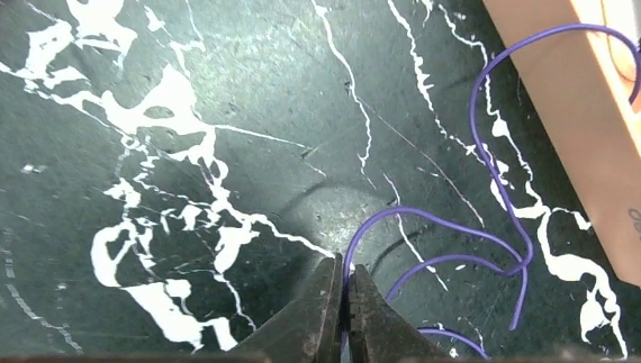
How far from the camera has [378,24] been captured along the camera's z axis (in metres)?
0.178

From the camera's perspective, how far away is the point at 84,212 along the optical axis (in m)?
0.161

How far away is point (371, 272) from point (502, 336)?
0.067 metres

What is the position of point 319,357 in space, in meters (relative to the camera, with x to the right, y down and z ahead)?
(0.000, 0.029, 0.078)

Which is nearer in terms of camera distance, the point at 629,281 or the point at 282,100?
the point at 282,100

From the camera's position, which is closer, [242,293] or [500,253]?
[242,293]

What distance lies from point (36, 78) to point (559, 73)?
0.566ft

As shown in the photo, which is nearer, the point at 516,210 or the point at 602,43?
the point at 602,43

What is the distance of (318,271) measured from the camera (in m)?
0.136

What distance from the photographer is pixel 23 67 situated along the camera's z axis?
0.155m

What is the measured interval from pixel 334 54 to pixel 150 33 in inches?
2.40

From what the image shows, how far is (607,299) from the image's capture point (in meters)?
0.208

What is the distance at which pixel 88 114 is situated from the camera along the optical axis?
0.160 metres

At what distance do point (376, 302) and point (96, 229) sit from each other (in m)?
0.102

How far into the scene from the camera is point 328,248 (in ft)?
0.587

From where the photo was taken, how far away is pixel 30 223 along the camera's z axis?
0.158 m

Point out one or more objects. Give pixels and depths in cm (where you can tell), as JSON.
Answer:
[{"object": "worktop", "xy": [108, 109], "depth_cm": 16.1}, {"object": "purple cable", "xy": [496, 182]}]

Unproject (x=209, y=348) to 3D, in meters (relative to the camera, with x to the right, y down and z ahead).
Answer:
(-0.039, 0.060, 0.172)
